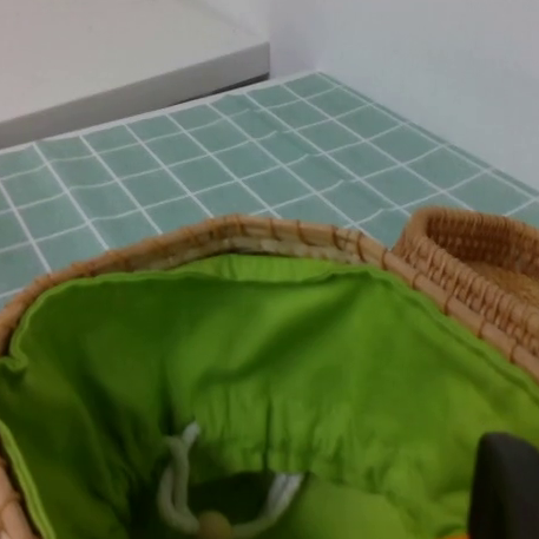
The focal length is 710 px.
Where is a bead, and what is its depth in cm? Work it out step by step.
Pixel: (212, 530)
Endpoints: (198, 533), (232, 533)
Span in pixels = 232 − 198 = 34 px
Real span ≈ 1.3 cm
Distance = focal length × real span / span in pixels = 710 × 1.3 / 34 = 27.1 cm
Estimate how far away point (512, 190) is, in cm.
46.8
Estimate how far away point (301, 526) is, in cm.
27.7
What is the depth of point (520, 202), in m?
0.458
